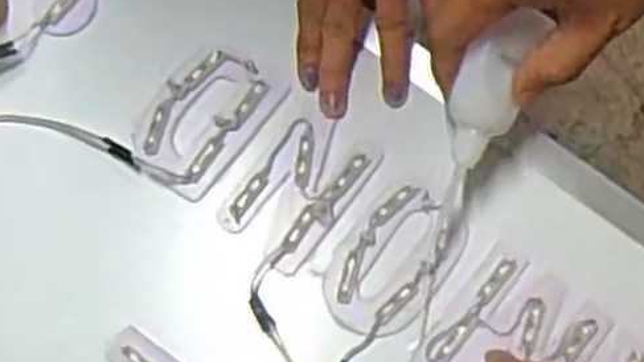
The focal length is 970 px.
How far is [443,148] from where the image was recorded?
507mm

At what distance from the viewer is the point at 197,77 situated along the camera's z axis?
0.520 meters

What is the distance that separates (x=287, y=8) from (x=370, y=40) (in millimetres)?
49

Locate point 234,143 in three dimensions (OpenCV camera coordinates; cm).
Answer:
(-4.6, -2.0, 51.6)

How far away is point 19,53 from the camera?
20.63 inches

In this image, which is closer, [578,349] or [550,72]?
[550,72]

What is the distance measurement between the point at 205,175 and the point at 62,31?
0.375ft

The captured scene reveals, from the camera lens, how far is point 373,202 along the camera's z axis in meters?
0.504

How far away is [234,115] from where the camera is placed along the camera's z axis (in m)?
0.518

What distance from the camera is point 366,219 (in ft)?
1.644

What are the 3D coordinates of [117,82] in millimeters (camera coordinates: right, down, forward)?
(-110, -53, 523)

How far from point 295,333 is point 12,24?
0.227m

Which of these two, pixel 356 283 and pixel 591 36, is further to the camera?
pixel 356 283

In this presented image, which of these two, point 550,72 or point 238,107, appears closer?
point 550,72

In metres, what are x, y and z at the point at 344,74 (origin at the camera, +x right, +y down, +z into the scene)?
(0.012, -0.056, 0.513)

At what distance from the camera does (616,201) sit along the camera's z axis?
0.506 meters

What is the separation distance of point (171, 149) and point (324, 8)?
109mm

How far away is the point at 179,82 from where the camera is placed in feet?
1.704

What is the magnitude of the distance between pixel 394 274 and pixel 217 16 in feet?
0.564

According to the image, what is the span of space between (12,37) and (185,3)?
0.095m

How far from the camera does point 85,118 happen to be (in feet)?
1.693
